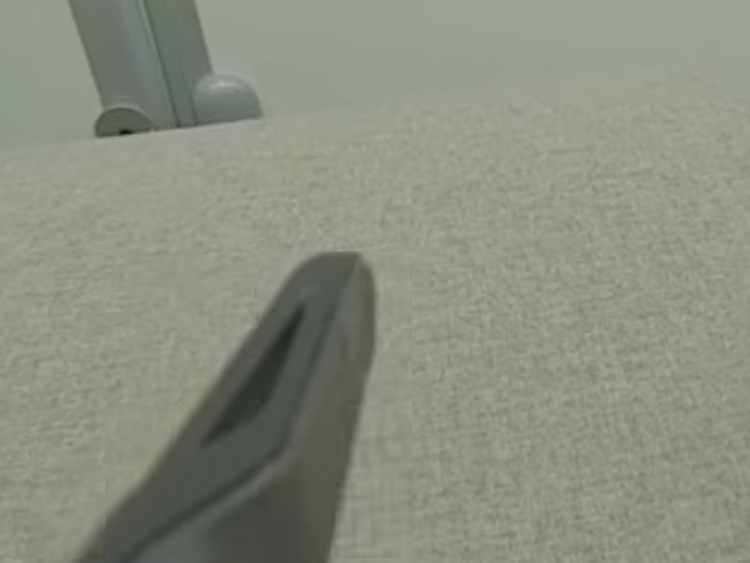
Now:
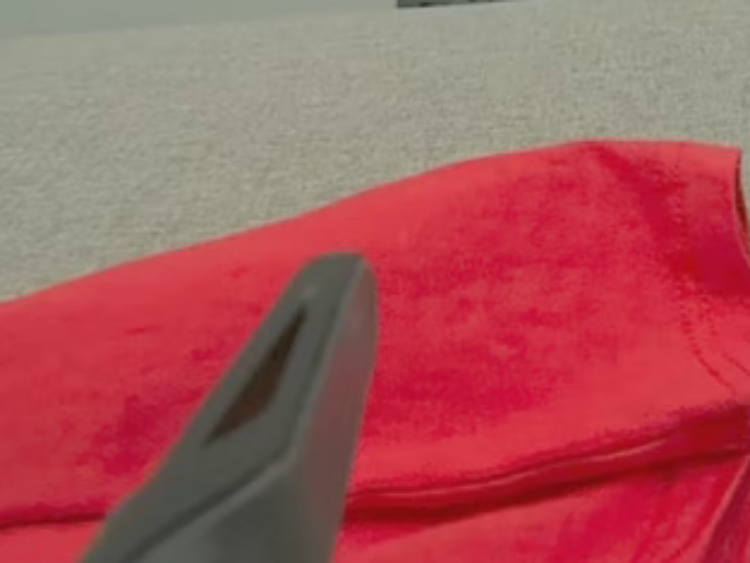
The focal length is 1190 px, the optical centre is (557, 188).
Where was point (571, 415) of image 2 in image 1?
out of view
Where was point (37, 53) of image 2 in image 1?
out of view
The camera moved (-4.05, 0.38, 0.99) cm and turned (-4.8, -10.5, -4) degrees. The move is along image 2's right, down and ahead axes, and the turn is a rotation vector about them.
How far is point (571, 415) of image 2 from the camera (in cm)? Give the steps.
Match in image 1: out of view, so can't triangulate
Depth: about 23.1 cm
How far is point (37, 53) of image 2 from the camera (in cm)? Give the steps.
Match in image 1: out of view, so can't triangulate
Depth: about 44.7 cm
